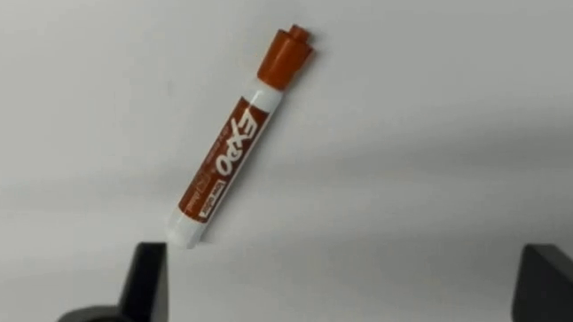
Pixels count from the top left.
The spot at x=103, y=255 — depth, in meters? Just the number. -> 0.342
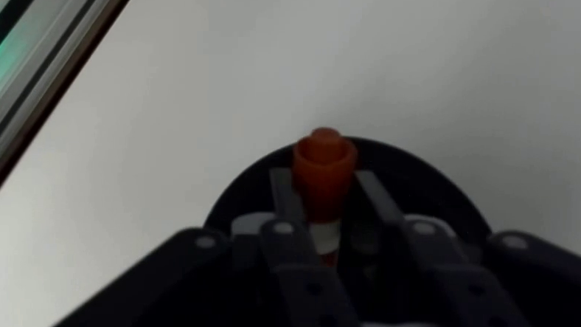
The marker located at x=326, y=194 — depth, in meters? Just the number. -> 0.163
